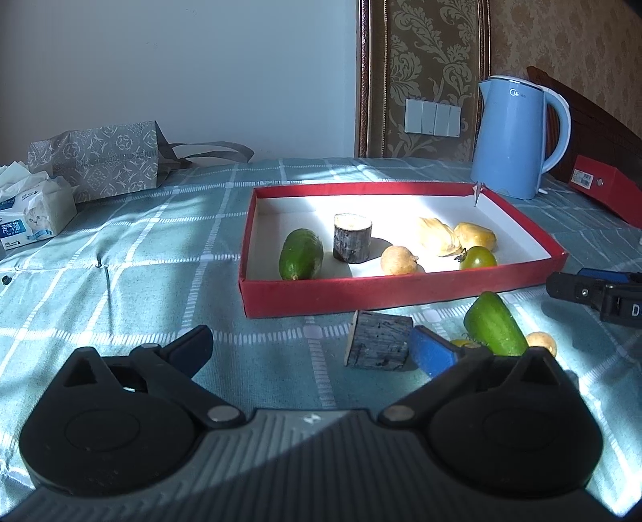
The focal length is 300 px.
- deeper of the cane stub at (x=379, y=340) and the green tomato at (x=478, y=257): green tomato
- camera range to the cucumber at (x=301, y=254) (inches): 7.9
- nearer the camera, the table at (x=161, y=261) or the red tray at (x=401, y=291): red tray
